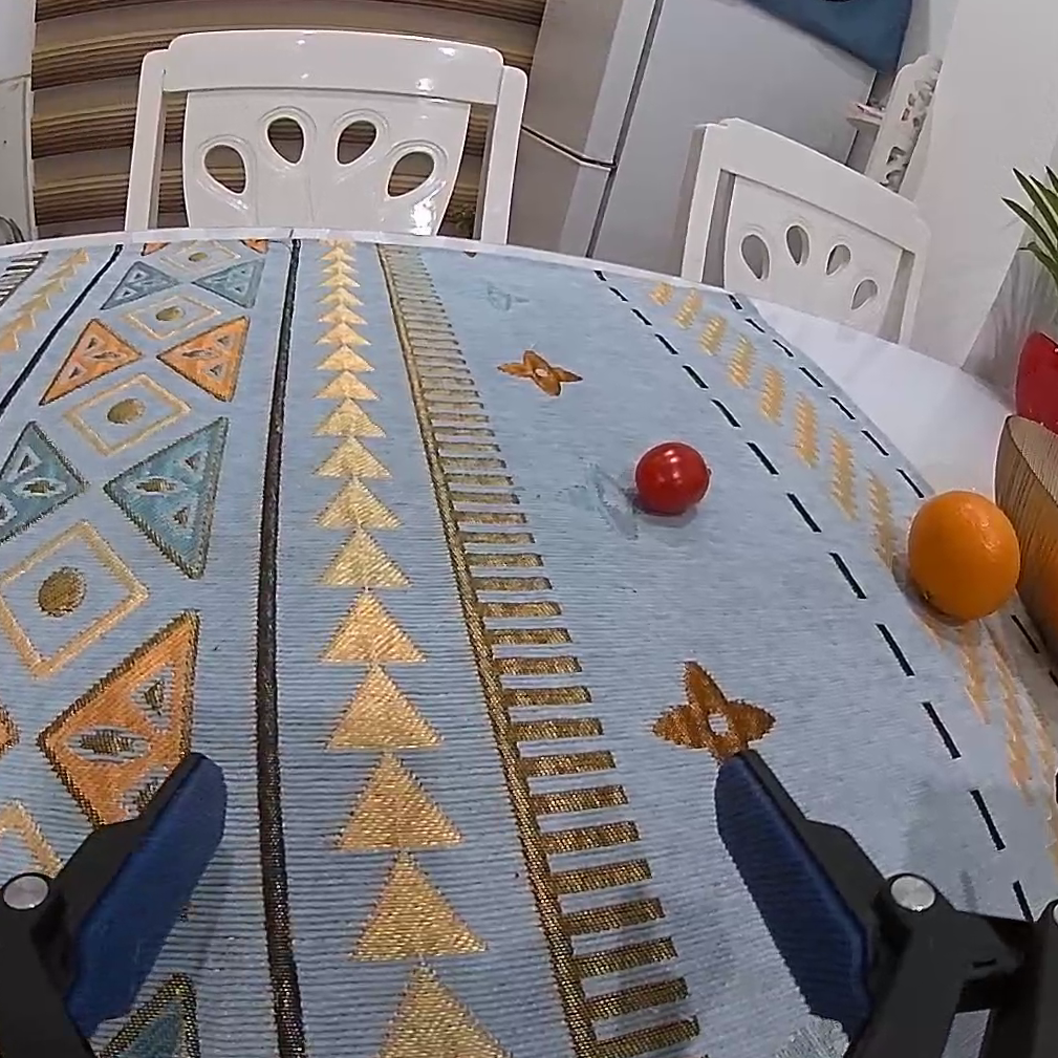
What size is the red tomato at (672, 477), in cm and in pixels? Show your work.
Actual size ≈ 2.8 cm
Opposite edges: (672, 441), (672, 515)
Apparent size = 515 - 441 = 74 px
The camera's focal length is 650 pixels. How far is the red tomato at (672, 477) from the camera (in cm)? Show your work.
Depth = focal length * actual size / apparent size = 650 * 2.8 / 74 = 24.6 cm
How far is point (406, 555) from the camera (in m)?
0.205
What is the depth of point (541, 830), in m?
0.148
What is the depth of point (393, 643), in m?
0.180
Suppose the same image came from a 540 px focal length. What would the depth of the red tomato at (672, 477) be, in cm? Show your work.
Depth = focal length * actual size / apparent size = 540 * 2.8 / 74 = 20.4 cm
